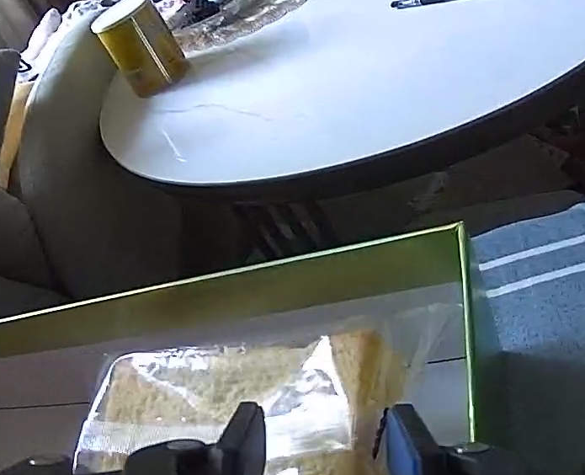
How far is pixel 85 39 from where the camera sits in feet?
2.72

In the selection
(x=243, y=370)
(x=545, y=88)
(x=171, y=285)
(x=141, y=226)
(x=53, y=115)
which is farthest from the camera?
(x=141, y=226)

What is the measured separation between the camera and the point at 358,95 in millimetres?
575

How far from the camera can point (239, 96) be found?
2.212 ft

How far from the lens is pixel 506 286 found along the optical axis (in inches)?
9.34

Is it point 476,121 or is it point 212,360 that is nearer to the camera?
point 212,360

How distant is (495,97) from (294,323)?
1.154 ft

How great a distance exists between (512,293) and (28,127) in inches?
24.99

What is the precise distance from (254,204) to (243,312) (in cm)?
35.4

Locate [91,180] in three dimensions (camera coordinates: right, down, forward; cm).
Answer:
(-24.8, -7.1, 74.4)

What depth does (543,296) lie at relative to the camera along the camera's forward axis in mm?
227

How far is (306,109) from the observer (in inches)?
23.55

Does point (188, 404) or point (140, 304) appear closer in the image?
point (188, 404)

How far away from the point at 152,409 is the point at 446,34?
534 mm

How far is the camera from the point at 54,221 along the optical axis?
2.209 ft

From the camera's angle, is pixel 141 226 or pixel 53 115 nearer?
pixel 53 115

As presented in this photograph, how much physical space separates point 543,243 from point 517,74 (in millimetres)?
309

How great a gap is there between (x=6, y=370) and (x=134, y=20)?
0.55 meters

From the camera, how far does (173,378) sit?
6.33 inches

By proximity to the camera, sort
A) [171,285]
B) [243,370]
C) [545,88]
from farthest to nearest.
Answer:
[545,88] > [171,285] > [243,370]

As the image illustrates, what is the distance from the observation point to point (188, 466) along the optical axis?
3.80 inches

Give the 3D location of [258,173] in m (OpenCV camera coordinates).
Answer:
(-0.030, -0.057, 0.555)

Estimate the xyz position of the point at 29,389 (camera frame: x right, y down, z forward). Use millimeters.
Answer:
(-134, 76, 293)
